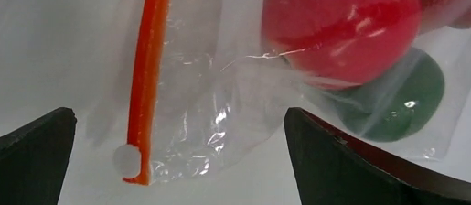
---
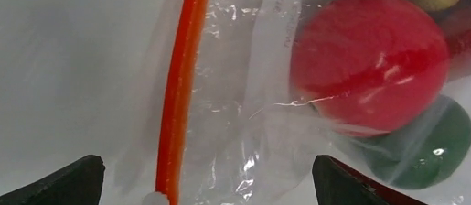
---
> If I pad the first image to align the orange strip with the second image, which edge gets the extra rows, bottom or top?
top
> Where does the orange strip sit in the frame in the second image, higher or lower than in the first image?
lower
